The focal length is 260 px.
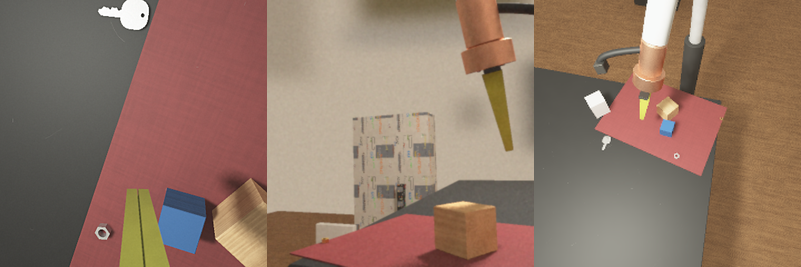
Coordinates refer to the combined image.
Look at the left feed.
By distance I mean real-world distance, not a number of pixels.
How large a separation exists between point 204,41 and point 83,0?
127 millimetres

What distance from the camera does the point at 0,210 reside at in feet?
1.14

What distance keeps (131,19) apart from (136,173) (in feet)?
0.52

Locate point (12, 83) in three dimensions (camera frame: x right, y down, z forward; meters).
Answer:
(-0.139, -0.058, 0.303)

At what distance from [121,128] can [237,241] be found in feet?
0.50

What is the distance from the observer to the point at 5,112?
314 millimetres

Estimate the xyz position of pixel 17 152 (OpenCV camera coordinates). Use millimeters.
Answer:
(-142, 23, 322)

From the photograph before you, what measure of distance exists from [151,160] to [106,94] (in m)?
0.09

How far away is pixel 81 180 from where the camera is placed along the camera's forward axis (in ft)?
1.02

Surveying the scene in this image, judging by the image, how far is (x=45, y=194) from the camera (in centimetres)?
32.6

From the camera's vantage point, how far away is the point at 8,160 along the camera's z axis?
12.90 inches

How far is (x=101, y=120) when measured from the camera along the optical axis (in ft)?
0.95

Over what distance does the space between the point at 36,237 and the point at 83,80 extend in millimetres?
215

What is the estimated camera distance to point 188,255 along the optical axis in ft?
0.98

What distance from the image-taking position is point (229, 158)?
0.868ft

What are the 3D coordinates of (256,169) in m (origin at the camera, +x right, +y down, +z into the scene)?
(0.122, 0.036, 0.261)

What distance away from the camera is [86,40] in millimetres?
273

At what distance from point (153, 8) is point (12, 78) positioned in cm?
17.6
